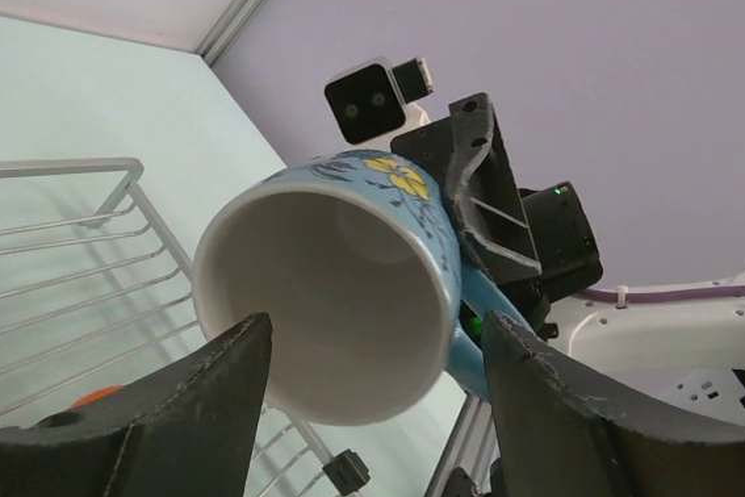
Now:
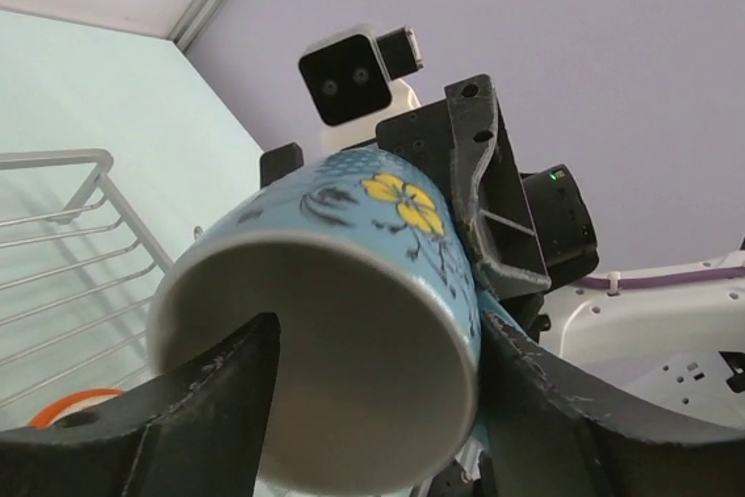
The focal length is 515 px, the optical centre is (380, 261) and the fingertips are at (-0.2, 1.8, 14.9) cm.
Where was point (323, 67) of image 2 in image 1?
[345, 93]
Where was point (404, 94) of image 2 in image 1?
[417, 115]
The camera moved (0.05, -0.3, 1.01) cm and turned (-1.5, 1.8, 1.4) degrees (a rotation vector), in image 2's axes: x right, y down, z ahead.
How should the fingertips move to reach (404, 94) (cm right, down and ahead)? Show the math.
Same point in image 1: (417, 115)
Lens distortion: small
With the camera's turn undone = (417, 115) rotated by (1.5, -1.8, -1.4) degrees = (397, 100)
Disparity in x = 397 − 404 = -7 px, too small to triangulate
Depth ≈ 27.5 cm
Right of the camera = (x − centre x) × depth / focal length = (404 − 380) × 27.5 / 515 = 1.3 cm
Down from the camera = (y − centre y) × depth / focal length = (94 − 261) × 27.5 / 515 = -8.9 cm
From the fingertips = (right, down, depth) − fingertips = (1.3, -8.9, 27.5) − (-0.2, 1.8, 14.9) = (1.5, -10.7, 12.6) cm
Between the fingers? no
